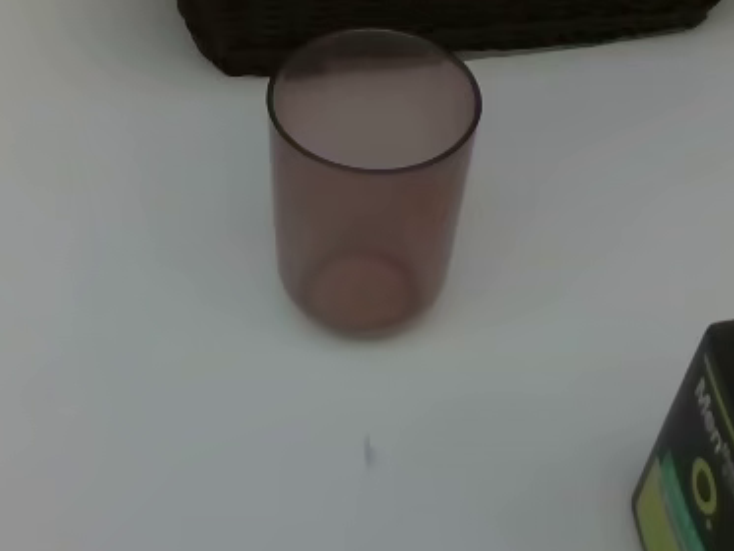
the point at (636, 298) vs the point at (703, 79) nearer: The point at (636, 298)
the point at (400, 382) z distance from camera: 42.0 centimeters
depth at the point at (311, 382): 41.8 centimeters
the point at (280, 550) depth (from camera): 37.5 centimeters
